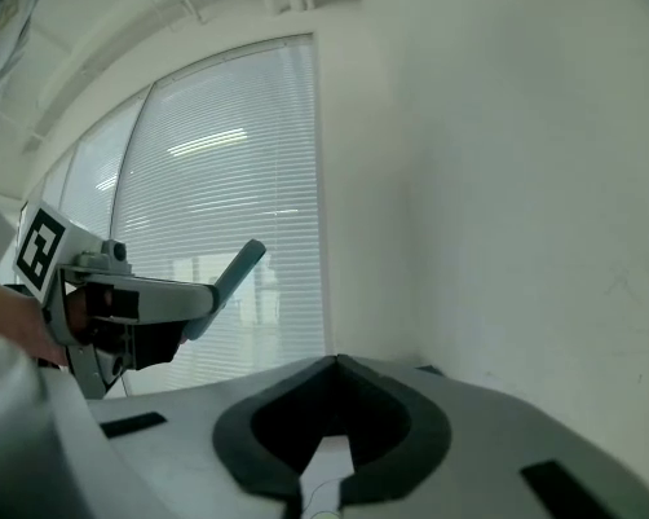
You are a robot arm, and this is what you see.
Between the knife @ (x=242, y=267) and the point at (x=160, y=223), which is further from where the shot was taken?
The point at (x=160, y=223).
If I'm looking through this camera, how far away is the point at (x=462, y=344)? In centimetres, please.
31.3 centimetres.
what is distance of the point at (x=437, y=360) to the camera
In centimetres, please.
40.4 centimetres.
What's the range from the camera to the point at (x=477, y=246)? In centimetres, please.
27.5 centimetres.
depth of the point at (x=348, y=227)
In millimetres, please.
576 millimetres.
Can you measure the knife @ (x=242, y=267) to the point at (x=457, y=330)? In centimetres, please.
40.5 centimetres.
